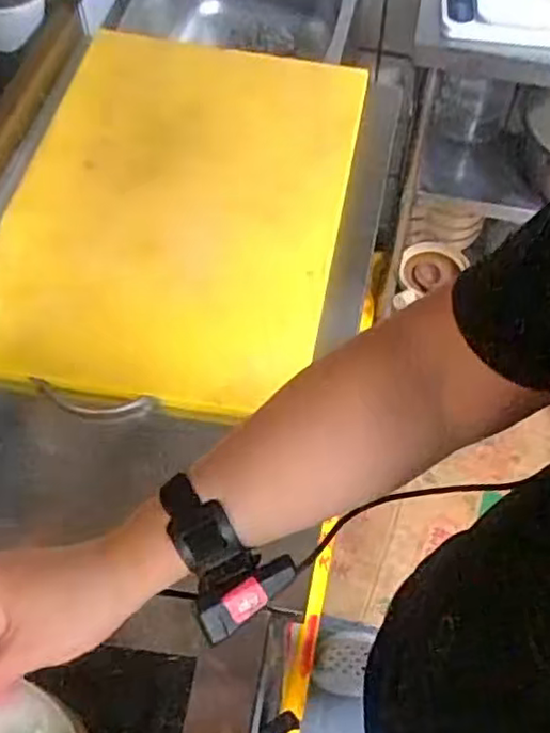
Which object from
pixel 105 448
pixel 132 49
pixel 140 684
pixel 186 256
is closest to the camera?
pixel 140 684

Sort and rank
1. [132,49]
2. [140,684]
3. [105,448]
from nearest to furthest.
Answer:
1. [140,684]
2. [105,448]
3. [132,49]

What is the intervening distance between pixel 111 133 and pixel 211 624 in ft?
2.36

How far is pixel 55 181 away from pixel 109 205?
0.07 metres

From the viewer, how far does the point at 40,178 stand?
0.92m

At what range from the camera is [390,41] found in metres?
1.50

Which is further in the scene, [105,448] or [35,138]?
[35,138]

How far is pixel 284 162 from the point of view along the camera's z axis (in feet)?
3.24

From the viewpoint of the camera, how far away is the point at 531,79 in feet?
3.86

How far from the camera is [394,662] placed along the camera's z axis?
0.56 m

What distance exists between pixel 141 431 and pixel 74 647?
365mm

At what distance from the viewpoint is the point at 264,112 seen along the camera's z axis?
1018mm

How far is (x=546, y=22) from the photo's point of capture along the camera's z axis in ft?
3.69

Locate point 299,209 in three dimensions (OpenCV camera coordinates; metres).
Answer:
(0.036, -0.196, 0.956)

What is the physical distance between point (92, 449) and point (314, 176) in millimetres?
467

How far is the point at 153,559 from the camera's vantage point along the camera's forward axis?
431mm

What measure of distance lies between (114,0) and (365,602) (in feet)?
3.88

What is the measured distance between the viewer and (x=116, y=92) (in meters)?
0.99

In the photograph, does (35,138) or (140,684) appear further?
(35,138)

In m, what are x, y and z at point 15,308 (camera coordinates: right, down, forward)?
(-0.285, -0.057, 0.836)

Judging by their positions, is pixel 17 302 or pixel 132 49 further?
pixel 132 49

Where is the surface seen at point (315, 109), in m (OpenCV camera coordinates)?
(0.061, -0.347, 1.037)

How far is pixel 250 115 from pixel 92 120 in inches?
8.15
